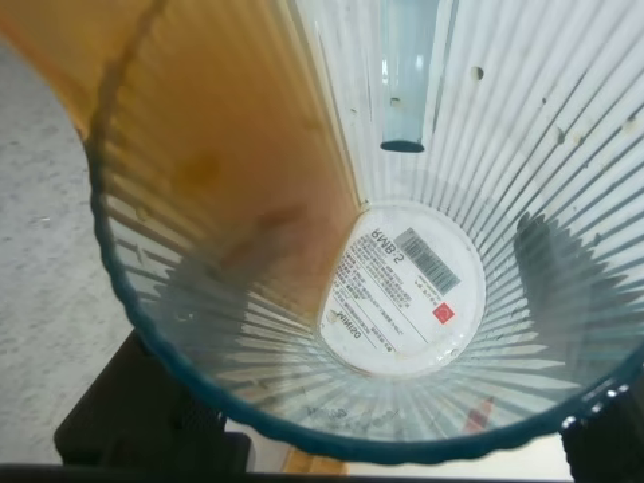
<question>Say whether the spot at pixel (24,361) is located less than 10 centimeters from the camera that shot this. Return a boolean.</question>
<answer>False</answer>
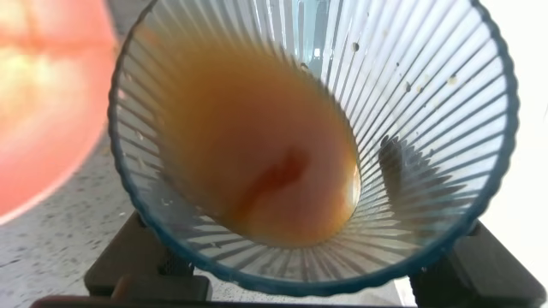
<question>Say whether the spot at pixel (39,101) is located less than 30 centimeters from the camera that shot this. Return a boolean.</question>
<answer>True</answer>
